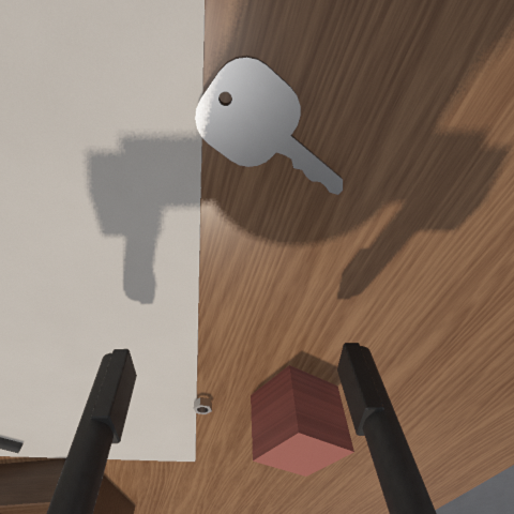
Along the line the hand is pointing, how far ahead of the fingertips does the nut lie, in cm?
2.6 centimeters.

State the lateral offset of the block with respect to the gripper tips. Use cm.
2.9 centimeters to the right.

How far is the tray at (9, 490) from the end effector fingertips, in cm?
23.2 centimeters.

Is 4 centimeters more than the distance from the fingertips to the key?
No.

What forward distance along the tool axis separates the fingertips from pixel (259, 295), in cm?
2.9 centimeters.

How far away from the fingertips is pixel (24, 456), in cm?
22.0 centimeters.

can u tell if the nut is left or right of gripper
Left.

